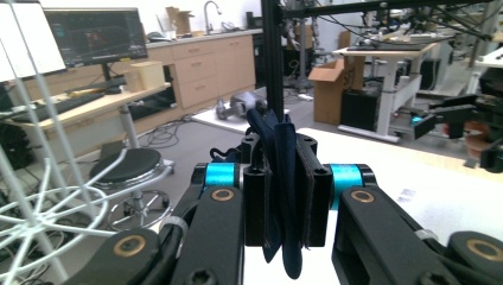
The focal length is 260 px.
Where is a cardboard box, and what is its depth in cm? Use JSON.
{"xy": [336, 76], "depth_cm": 220.2}
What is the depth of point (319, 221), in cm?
7.9
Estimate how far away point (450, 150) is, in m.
1.877
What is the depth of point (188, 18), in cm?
306.5
